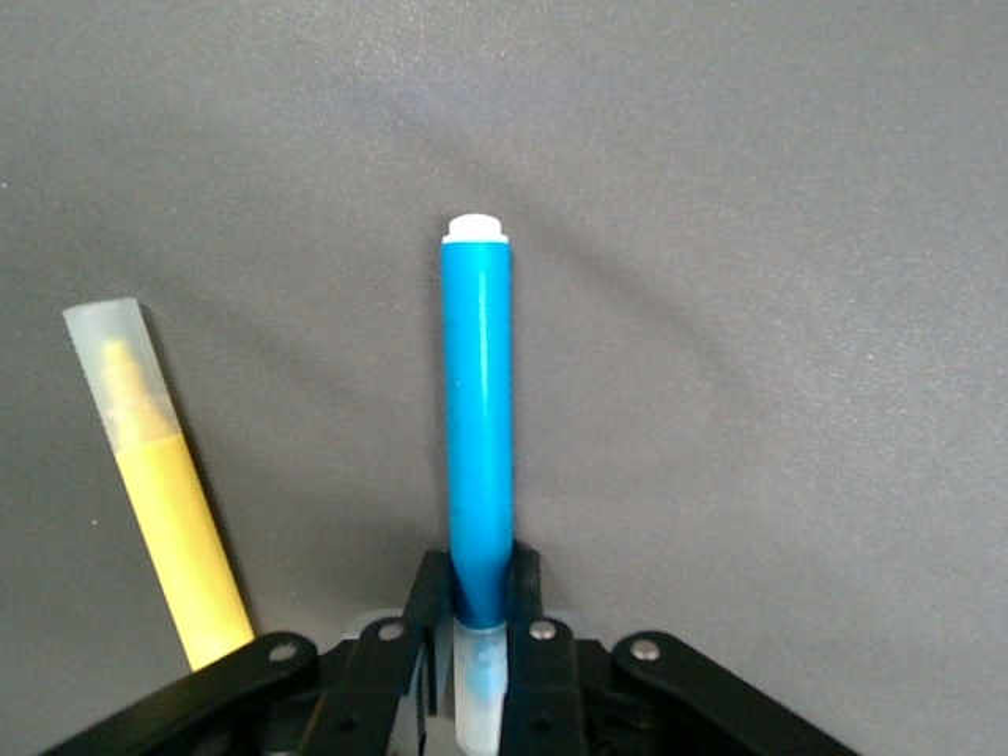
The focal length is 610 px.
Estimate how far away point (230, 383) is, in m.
0.152
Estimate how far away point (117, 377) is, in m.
0.141
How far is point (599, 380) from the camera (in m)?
0.152
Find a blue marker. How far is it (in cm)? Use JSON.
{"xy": [474, 251], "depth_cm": 13.3}
